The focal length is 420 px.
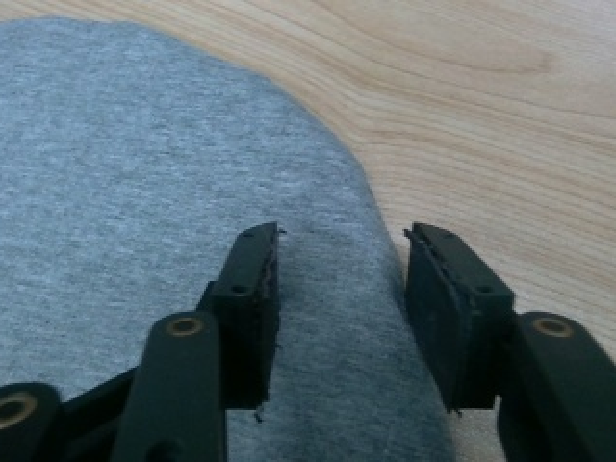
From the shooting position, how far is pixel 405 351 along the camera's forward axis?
0.089 meters

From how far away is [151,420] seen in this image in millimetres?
49

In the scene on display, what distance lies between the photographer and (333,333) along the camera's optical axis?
9.0 centimetres

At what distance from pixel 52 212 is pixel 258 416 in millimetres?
80

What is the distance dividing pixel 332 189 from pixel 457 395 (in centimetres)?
5.4

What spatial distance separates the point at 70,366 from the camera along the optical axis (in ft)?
0.343

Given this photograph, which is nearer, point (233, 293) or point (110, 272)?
point (233, 293)

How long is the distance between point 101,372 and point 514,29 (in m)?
0.160

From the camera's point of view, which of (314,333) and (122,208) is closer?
(314,333)

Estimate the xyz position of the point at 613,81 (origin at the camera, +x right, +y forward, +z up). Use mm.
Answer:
(97, 132, 47)

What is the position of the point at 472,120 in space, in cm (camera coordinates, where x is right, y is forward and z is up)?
(5.1, 12.9, 3.4)

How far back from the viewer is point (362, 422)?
8.5 centimetres

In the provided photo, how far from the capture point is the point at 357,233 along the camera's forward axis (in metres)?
0.097

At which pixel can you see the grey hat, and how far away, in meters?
[95,193], 0.116 meters

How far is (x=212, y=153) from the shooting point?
0.118m

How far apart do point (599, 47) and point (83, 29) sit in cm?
16.5

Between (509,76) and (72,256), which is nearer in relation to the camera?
(72,256)

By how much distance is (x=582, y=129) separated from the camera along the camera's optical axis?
0.418 ft
